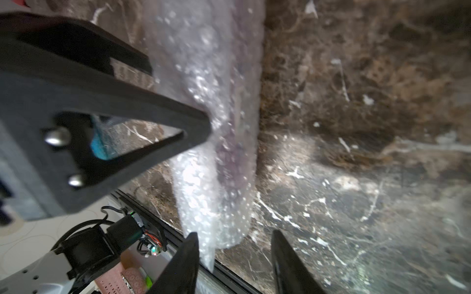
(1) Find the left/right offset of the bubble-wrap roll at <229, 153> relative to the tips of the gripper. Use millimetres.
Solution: left 4mm
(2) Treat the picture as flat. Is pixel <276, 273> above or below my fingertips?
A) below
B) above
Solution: A)
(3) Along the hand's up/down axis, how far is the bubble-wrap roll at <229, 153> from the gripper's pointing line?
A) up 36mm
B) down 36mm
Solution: A)
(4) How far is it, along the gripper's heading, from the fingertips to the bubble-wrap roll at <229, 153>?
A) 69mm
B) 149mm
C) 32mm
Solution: C)
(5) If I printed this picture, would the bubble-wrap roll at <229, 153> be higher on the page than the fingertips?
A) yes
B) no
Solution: A)
